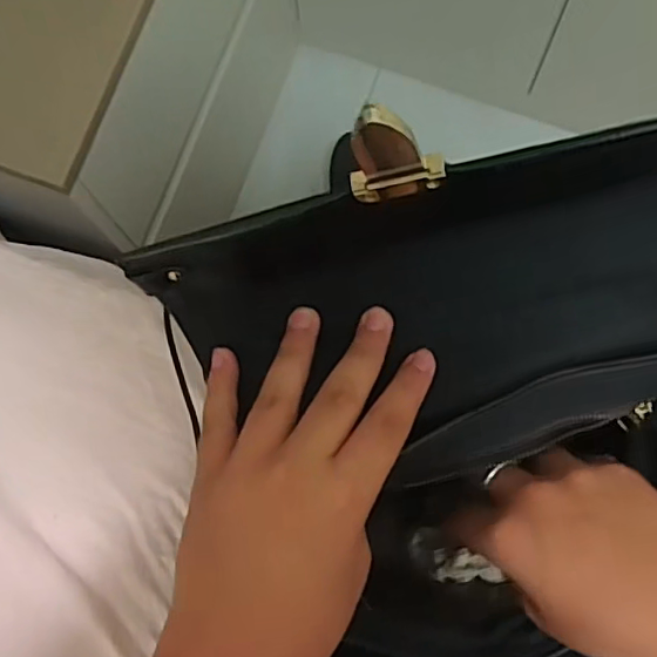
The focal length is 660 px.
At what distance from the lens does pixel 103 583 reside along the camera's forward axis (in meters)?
0.498

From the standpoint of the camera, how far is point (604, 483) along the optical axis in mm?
289

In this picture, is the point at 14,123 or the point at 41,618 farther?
the point at 14,123

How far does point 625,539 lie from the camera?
264 mm

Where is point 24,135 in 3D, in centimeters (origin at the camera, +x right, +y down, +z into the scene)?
(-30.8, -18.7, 72.8)

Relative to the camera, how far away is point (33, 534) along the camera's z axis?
1.625ft

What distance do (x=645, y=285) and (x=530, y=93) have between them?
89.3cm

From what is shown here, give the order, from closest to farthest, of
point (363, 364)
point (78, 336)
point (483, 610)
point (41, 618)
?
point (363, 364) → point (483, 610) → point (41, 618) → point (78, 336)

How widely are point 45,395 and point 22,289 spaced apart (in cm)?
9.2

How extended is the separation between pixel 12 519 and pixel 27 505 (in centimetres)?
1.5

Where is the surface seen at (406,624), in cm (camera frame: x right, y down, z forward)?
(4.1, 15.8, 32.8)

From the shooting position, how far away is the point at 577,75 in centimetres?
103.1

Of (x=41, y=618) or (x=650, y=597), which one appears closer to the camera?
(x=650, y=597)

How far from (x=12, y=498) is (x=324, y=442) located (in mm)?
351

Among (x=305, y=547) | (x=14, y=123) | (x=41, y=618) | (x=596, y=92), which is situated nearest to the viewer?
(x=305, y=547)

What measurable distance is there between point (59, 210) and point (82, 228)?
27 mm

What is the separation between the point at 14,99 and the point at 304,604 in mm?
683

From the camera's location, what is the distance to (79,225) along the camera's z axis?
707mm

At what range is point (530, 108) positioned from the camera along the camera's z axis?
1.122 meters

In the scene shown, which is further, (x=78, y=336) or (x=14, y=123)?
(x=14, y=123)

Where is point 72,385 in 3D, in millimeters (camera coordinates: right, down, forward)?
(-204, 50, 536)

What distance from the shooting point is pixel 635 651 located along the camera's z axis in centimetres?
25.1

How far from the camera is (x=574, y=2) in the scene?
3.179 feet
